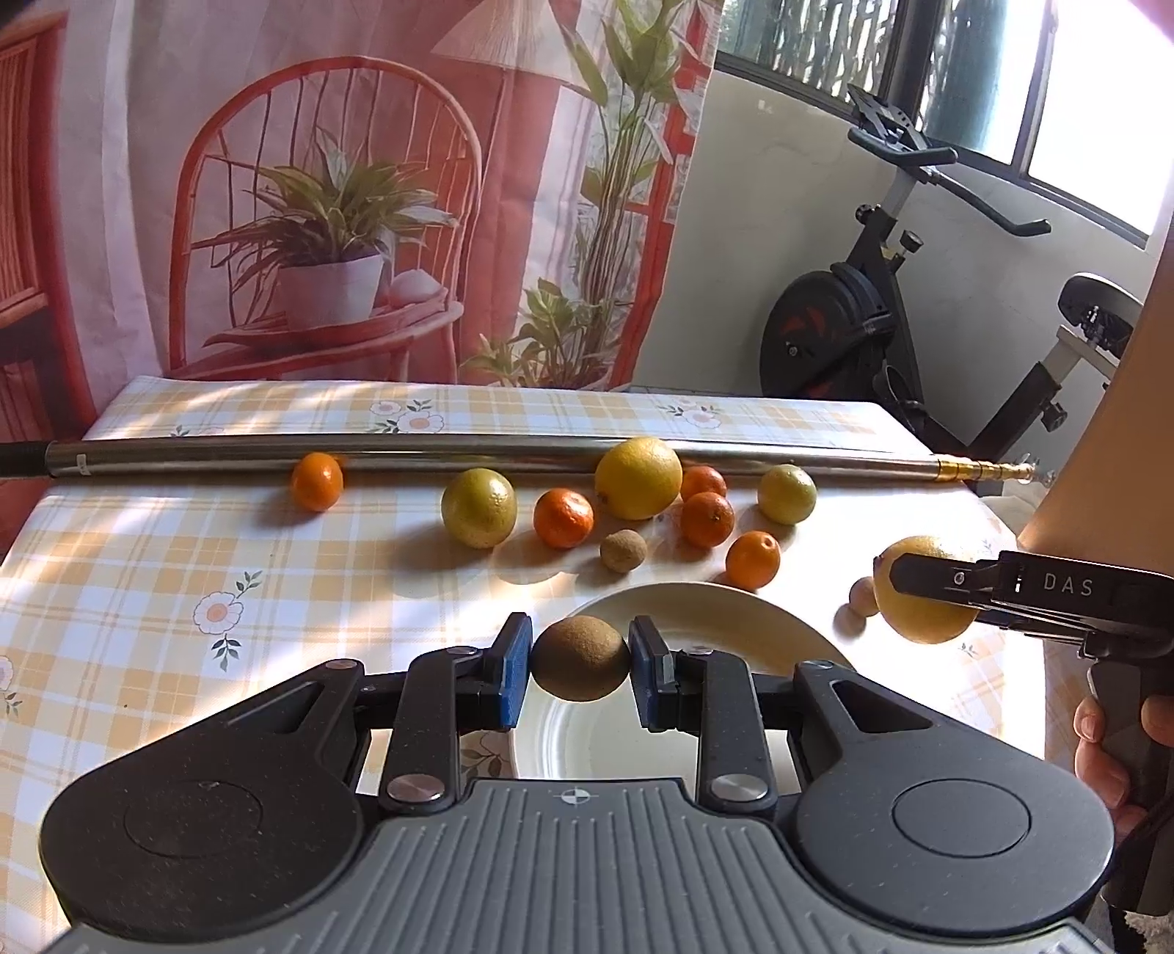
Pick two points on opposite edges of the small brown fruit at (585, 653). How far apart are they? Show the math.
Physical size ≈ 2.4 cm
Opposite edges: (548, 691), (612, 627)
Size in the image = √((612 - 548)² + (691 - 627)²) = 91 px
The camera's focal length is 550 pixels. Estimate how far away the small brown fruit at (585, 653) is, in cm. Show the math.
Distance = focal length × physical size / size in the image = 550 × 2.4 / 91 = 14.5 cm
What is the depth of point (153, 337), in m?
0.449
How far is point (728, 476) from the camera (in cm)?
44.9
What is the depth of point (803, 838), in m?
0.049
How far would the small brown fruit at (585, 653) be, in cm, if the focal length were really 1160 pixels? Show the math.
Distance = focal length × physical size / size in the image = 1160 × 2.4 / 91 = 30.6 cm
